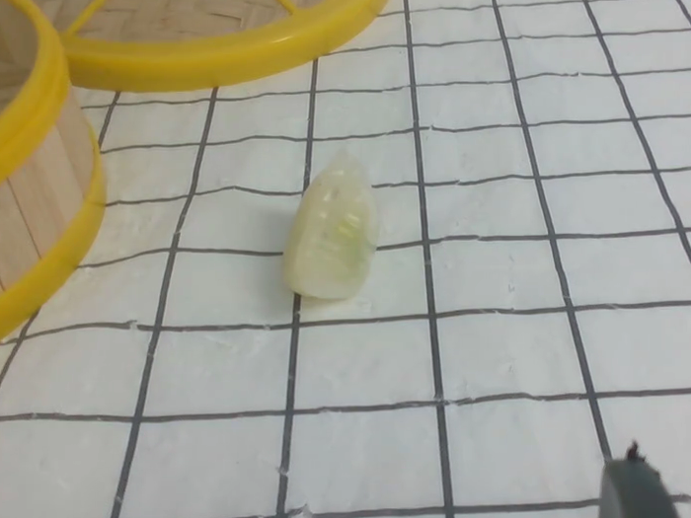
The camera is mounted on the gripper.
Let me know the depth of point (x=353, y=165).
From the lens, point (x=353, y=165) is about 345 millimetres away.
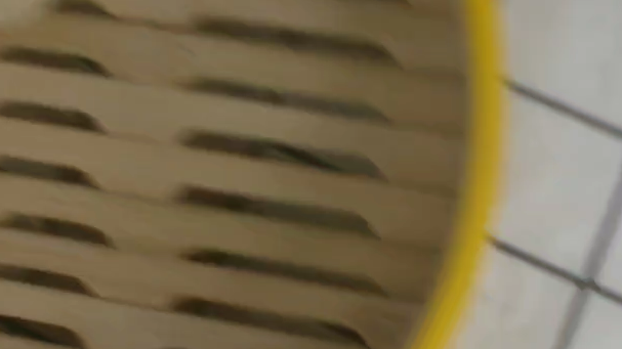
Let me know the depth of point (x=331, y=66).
From the lens, point (x=331, y=66) is about 239 millimetres away.
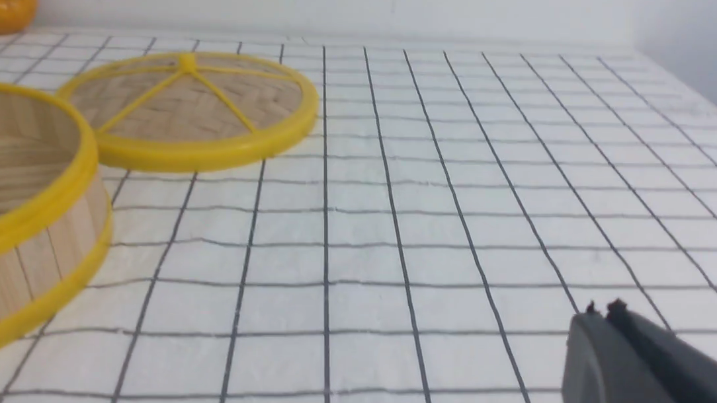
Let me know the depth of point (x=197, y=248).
From the lens, point (x=197, y=248) is about 379 millimetres away.
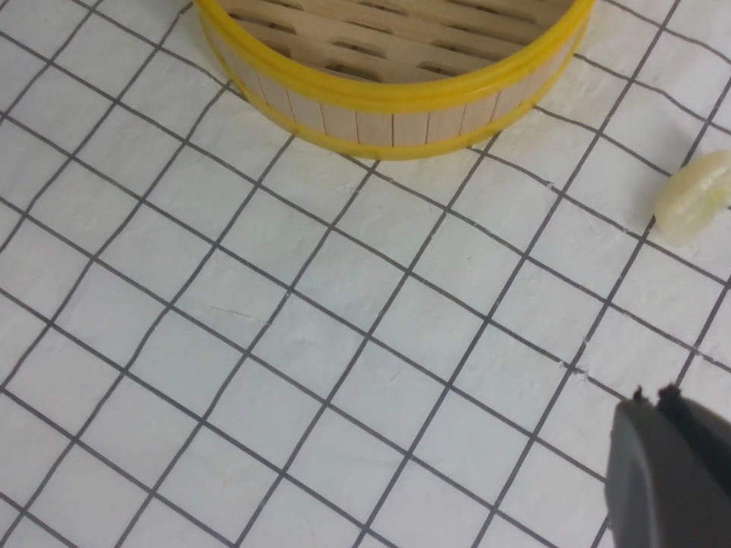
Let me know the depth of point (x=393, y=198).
From the lens, point (x=393, y=198) is about 380 millimetres away.
